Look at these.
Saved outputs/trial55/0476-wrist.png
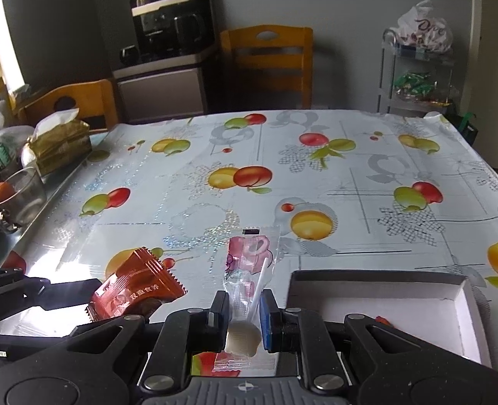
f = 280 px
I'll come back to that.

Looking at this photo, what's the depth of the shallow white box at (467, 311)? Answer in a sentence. The camera is 213 millimetres from the shallow white box at (467, 311).
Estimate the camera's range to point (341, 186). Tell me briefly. Close to 419 millimetres.
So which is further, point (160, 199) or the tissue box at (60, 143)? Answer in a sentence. I think the tissue box at (60, 143).
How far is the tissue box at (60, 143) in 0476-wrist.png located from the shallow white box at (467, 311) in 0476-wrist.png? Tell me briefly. Looks like 755 millimetres.
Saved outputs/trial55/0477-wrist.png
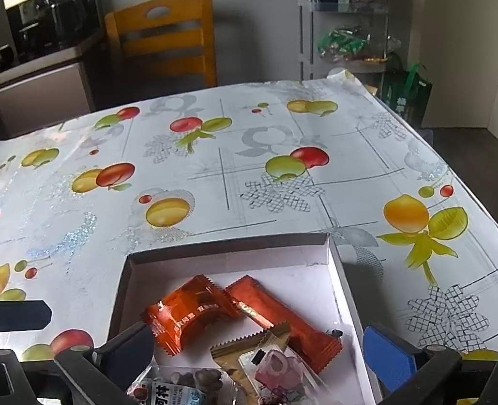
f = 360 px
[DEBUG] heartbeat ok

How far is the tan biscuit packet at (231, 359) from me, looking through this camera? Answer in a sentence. Its depth is about 239 millimetres.
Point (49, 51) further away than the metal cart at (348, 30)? no
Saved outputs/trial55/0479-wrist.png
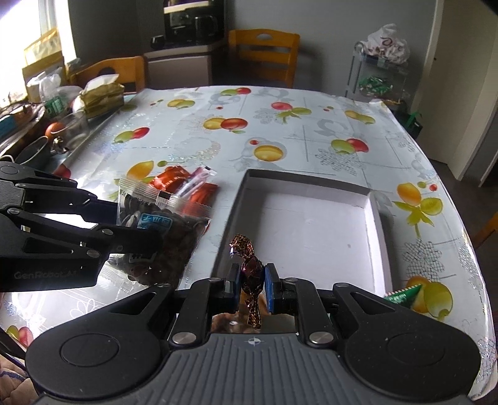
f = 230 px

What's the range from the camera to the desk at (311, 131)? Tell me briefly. 492 millimetres or so.
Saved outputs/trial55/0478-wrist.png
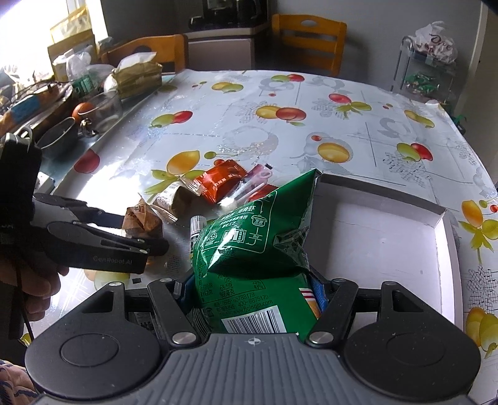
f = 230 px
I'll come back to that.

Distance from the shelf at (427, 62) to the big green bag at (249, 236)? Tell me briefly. Approximately 1424 millimetres.
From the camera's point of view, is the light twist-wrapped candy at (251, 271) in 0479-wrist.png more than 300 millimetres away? no
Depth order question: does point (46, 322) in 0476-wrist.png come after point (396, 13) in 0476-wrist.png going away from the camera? no
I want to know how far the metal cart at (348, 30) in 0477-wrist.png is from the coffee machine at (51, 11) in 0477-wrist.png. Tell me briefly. ~1200 millimetres
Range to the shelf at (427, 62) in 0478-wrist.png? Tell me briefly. 786 millimetres, roughly.
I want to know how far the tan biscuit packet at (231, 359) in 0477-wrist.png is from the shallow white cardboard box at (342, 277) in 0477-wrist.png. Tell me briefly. Around 116 millimetres, point to point.
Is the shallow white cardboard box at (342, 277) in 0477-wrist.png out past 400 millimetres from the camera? no
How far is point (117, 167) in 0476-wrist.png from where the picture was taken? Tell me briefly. Close to 537 millimetres.
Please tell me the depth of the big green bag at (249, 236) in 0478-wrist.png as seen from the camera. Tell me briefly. Looks like 104 millimetres.
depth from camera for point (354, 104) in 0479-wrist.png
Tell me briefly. Roughly 622 millimetres.
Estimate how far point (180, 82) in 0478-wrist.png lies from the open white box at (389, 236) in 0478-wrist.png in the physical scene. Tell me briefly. Straight line: 649 millimetres.
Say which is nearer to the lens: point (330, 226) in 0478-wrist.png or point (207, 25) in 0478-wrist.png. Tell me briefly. Point (330, 226) in 0478-wrist.png, by the look of it.
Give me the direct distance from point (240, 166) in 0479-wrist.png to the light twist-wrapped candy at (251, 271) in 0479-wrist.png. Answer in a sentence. The distance is about 291 millimetres.
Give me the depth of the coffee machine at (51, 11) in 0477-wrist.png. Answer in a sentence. The coffee machine at (51, 11) in 0477-wrist.png sits about 1119 millimetres away.
